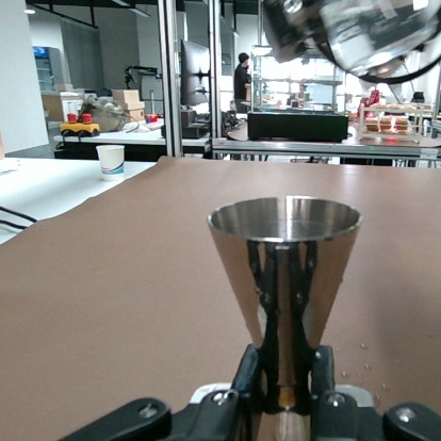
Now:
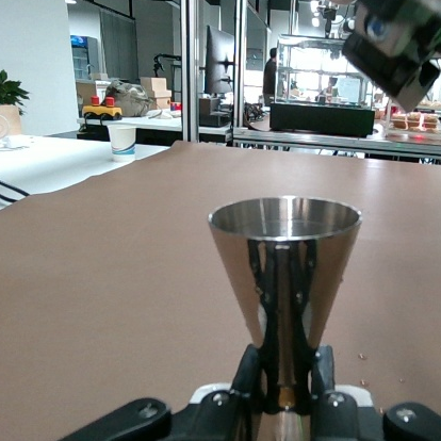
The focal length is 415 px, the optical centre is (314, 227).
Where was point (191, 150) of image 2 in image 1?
[177, 165]
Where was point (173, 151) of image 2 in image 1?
[160, 167]
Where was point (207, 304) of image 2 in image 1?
[226, 311]
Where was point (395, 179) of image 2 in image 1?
[372, 184]
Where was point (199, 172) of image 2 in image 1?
[190, 187]
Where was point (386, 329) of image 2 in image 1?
[381, 322]
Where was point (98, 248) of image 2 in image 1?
[117, 268]
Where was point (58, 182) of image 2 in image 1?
[57, 206]
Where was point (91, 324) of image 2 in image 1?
[131, 335]
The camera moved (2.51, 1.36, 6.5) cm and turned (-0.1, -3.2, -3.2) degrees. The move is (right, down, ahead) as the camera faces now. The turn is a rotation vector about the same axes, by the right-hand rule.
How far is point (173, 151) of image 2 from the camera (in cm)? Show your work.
In image 1: (160, 167)
Lens distortion: small
With the camera's turn undone = (160, 167) rotated by (0.1, 3.2, 3.2) degrees = (189, 160)
Disparity in x = 189 - 173 = 16 px
Pixels from centre = 189 - 314 = -125 px
Depth = (focal length * move right - pixels from centre * move ahead) / disparity = (415 * 2.51 - (-125) * 6.5) / 16 = (1041.65 - (-812.5)) / 16 = 1854.15 / 16 = 115.9 cm
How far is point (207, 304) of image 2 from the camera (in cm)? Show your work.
In image 1: (226, 311)
Lens distortion: small
With the camera's turn undone = (226, 311) rotated by (0.1, 3.2, 3.2) degrees = (246, 305)
Disparity in x = 246 - 207 = 39 px
Pixels from centre = 246 - 314 = -68 px
Depth = (focal length * move right - pixels from centre * move ahead) / disparity = (415 * 2.51 - (-68) * 6.5) / 39 = (1041.65 - (-442)) / 39 = 1483.65 / 39 = 38.0 cm
